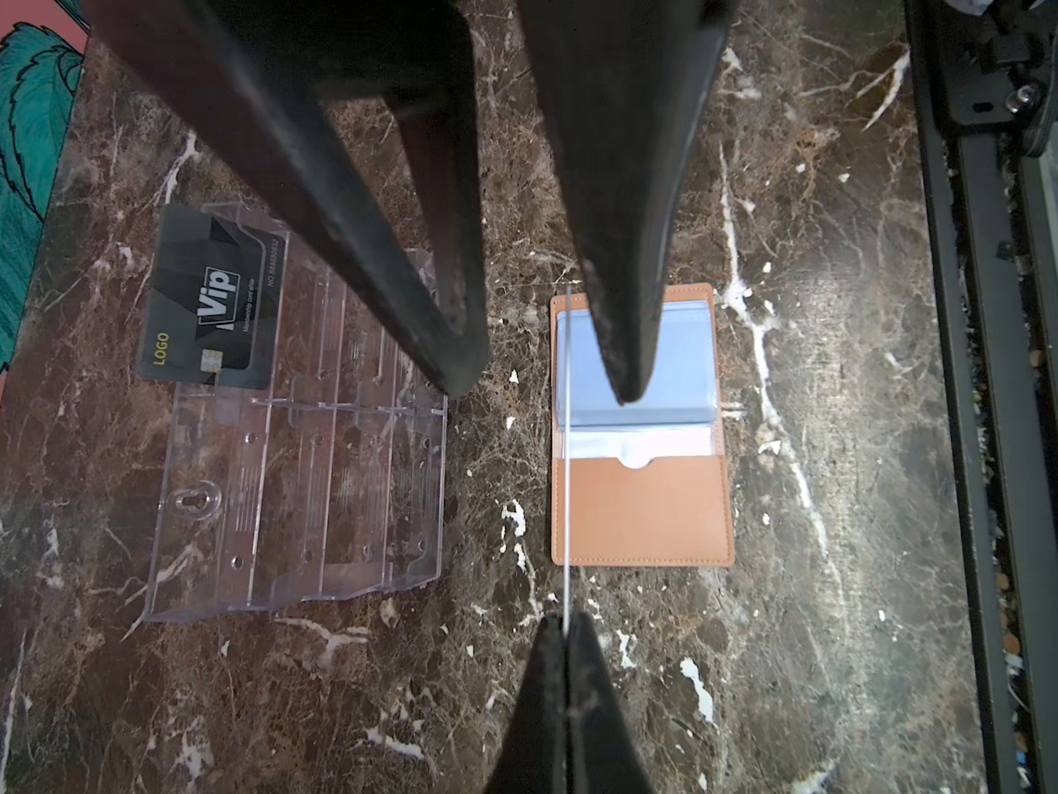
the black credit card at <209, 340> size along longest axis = 9 centimeters.
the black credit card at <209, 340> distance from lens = 24 centimeters.
